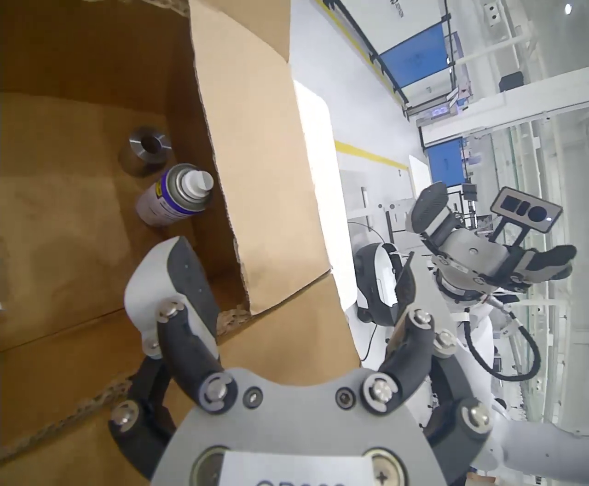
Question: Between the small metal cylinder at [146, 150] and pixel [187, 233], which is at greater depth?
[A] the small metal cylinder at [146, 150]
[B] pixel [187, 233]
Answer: [B]

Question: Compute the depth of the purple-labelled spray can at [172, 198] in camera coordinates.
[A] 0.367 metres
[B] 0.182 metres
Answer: [B]

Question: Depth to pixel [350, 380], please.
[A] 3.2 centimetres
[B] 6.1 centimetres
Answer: [B]

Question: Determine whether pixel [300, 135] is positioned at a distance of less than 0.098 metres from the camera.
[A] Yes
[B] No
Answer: [B]

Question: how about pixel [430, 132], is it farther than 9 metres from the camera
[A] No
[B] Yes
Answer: [A]

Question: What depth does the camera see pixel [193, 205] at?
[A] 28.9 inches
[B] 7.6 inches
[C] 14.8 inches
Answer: [B]

